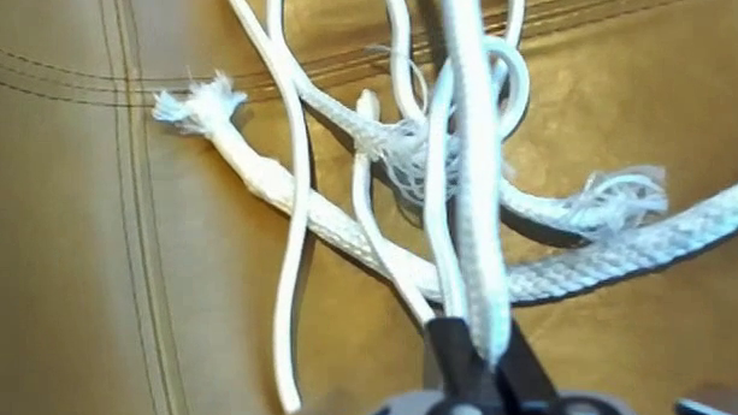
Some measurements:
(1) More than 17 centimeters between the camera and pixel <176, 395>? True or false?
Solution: true
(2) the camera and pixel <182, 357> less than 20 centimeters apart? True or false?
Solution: false
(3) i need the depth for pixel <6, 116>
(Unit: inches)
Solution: ~11.6 inches
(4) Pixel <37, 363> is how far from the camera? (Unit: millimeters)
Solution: ~268 millimeters
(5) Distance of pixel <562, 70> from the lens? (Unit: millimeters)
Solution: ~358 millimeters
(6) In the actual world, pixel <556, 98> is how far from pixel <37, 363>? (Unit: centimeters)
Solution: ~21.8 centimeters
